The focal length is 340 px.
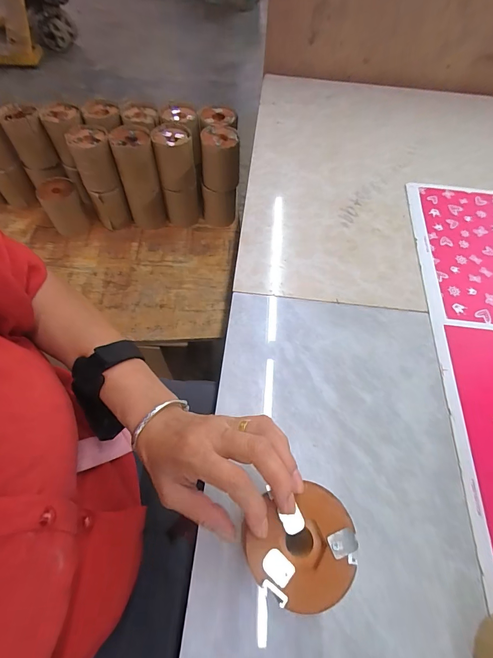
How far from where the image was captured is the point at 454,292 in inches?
18.56

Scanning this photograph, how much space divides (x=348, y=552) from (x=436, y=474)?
0.579ft

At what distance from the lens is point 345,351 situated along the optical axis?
1.390 feet

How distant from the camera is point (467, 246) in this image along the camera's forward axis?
522 millimetres

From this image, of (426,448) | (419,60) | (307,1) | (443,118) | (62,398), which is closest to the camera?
(62,398)

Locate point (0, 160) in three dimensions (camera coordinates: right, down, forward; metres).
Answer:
(-0.585, -0.400, 0.798)

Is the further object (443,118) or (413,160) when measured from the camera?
(443,118)

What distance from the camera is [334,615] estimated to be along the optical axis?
0.974ft

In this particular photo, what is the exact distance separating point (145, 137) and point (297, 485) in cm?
75.4

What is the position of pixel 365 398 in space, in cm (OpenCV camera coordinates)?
(14.0, 8.1, 39.3)

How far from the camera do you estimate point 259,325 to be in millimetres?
434

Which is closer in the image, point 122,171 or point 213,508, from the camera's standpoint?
point 213,508

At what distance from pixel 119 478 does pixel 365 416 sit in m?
0.274

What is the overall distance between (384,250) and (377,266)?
0.112ft

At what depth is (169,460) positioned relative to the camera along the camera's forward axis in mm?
240

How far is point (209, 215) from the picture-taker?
0.878m

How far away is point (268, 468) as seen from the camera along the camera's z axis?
226mm

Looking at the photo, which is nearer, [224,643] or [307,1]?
[224,643]

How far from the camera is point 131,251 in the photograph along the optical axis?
82.4 centimetres

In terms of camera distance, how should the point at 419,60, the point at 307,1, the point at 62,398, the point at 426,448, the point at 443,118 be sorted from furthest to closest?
the point at 419,60
the point at 443,118
the point at 307,1
the point at 426,448
the point at 62,398

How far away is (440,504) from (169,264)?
697 millimetres

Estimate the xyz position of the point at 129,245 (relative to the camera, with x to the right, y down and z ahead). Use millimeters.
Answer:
(-290, -208, 832)

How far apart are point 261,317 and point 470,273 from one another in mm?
323
